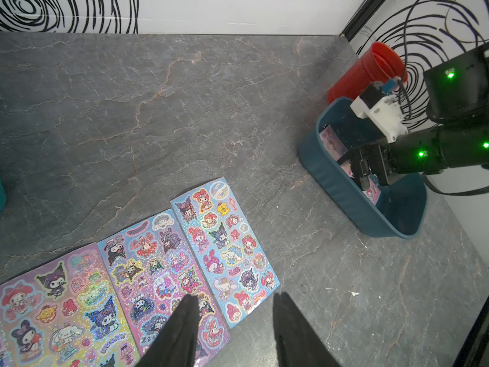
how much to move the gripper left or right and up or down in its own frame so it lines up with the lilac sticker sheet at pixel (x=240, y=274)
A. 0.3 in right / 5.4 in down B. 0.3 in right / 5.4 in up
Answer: A
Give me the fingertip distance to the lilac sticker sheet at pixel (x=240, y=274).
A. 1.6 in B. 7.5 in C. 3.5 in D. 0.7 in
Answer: B
